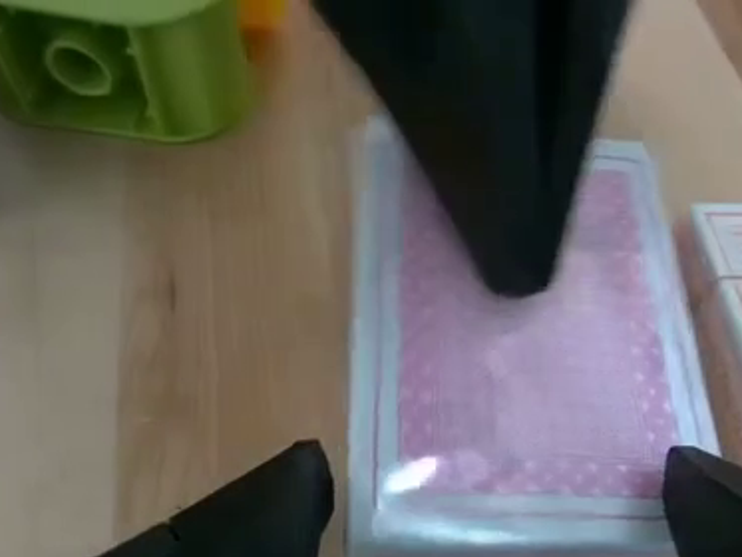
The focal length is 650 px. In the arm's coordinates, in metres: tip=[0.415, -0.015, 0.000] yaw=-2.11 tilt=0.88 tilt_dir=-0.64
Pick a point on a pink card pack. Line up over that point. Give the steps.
Pink card pack: pixel (530, 396)
Going straight down, the gripper lands at: (499, 470)
Offset right in the image ≈ 0.004 m
Offset up in the image ≈ 0.011 m
Image right, in the arm's axes = (cos(yaw), sin(yaw)) = (cos(-2.11), sin(-2.11)) = (-0.513, -0.858)
Image up, in the arm's axes = (-sin(yaw), cos(yaw)) = (0.858, -0.513)
Move = offset right × image right + offset up × image up = 0.004 × (-0.513, -0.858) + 0.011 × (0.858, -0.513) = (0.007, -0.009) m
Target = tip + move = (0.415, -0.015) + (0.007, -0.009) = (0.422, -0.024) m
Distance to move = √(0.007² + (-0.009)²) = 0.011 m
Lined up before the move (within 0.02 m)? 0.011 < 0.02, so yes
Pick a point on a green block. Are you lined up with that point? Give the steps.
Green block: pixel (124, 68)
Going straight down, the gripper lands at: (499, 470)
Offset right in the image ≈ -0.081 m
Offset up in the image ≈ 0.087 m
Image right, in the arm's axes = (cos(yaw), sin(yaw)) = (cos(-2.11), sin(-2.11)) = (-0.513, -0.858)
Image up, in the arm's axes = (-sin(yaw), cos(yaw)) = (0.858, -0.513)
Move = offset right × image right + offset up × image up = -0.081 × (-0.513, -0.858) + 0.087 × (0.858, -0.513) = (0.116, 0.025) m
Target = tip + move = (0.415, -0.015) + (0.116, 0.025) = (0.531, 0.010) m
Distance to move = √(0.116² + 0.025²) = 0.119 m
Lined up (within 0.02 m)? 0.119 ≥ 0.02, so no
